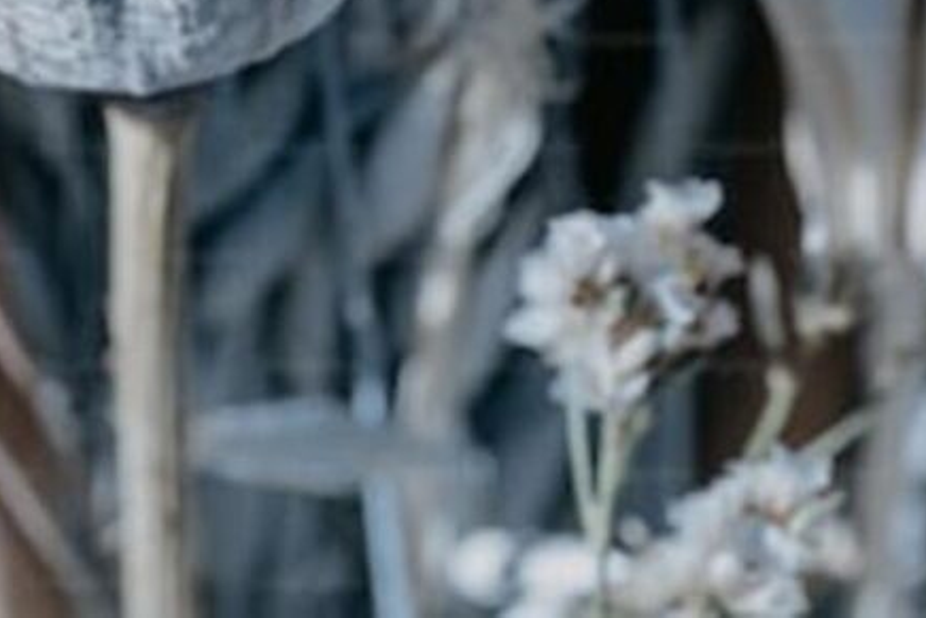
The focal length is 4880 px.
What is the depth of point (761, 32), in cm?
34.3
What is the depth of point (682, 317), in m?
0.319
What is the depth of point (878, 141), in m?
0.335
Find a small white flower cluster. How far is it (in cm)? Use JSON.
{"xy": [744, 544], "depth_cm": 33.0}
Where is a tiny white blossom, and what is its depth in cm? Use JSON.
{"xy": [625, 294], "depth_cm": 32.0}
